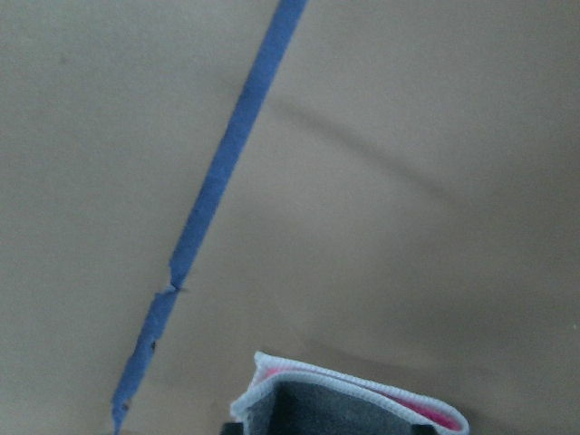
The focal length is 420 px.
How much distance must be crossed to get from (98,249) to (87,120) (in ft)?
0.189

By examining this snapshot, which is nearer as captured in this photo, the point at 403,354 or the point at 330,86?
the point at 330,86

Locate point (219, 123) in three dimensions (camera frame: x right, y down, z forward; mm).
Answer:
(-30, -39, 178)

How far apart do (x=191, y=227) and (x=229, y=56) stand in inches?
2.95

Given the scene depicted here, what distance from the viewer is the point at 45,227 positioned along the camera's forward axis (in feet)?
0.615

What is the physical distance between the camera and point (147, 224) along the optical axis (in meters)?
0.188

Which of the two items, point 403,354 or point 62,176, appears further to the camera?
point 403,354

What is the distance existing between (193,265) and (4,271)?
88mm

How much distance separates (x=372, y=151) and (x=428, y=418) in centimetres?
13.3

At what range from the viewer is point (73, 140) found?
0.588 ft

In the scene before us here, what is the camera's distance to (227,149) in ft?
0.594

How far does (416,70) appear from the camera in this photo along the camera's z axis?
0.175 m

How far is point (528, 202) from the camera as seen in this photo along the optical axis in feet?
0.615

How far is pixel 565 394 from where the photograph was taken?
0.689ft

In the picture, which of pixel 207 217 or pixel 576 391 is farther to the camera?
pixel 576 391

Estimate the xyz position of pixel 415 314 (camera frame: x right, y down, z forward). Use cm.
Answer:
(6.0, 4.7, 19.9)

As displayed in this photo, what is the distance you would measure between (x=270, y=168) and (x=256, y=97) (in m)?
0.030

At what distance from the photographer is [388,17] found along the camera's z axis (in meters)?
0.170

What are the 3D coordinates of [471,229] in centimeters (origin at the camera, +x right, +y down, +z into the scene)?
(8.2, 0.6, 19.0)

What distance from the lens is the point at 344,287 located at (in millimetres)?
195

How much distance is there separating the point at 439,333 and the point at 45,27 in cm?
21.9
